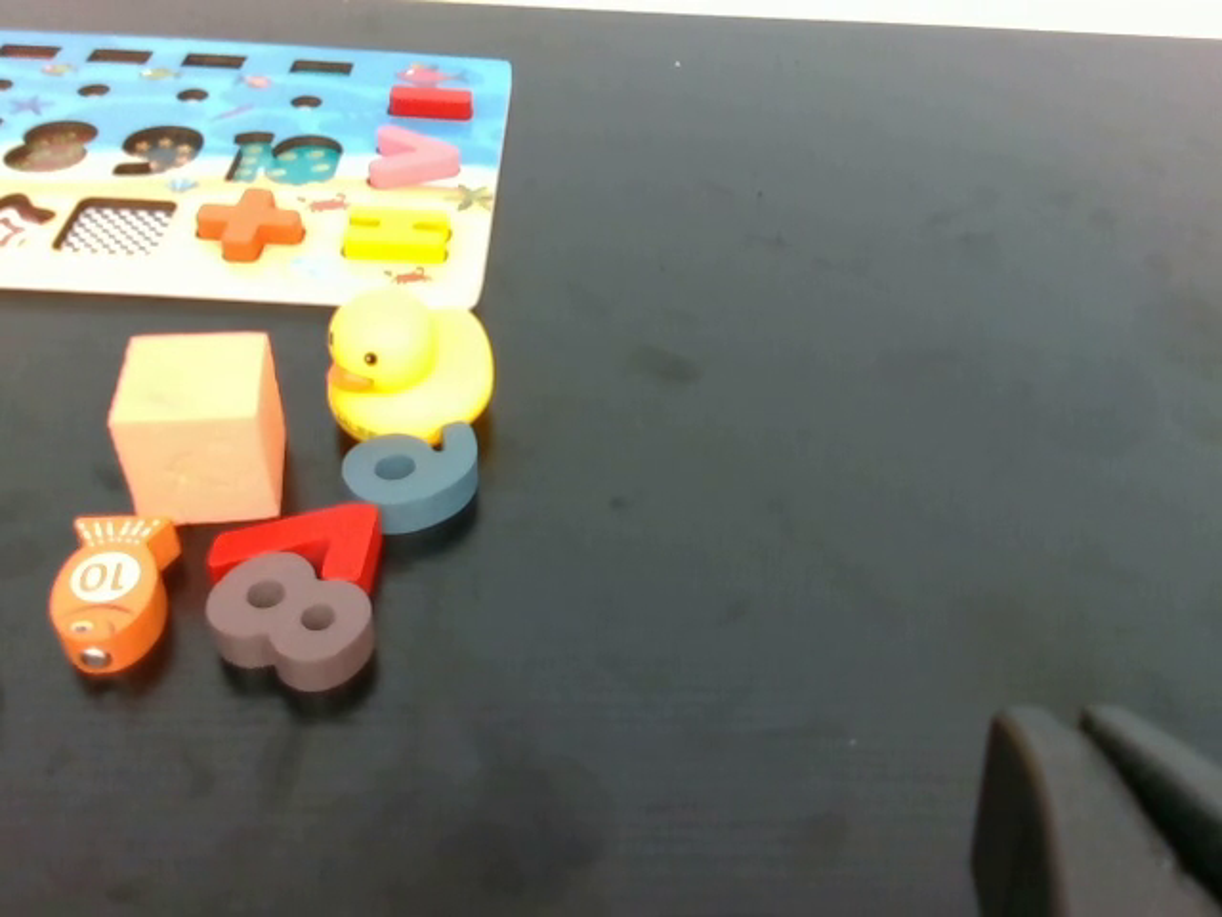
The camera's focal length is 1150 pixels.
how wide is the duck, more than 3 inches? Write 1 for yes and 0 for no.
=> 0
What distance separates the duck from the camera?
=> 11.2 inches
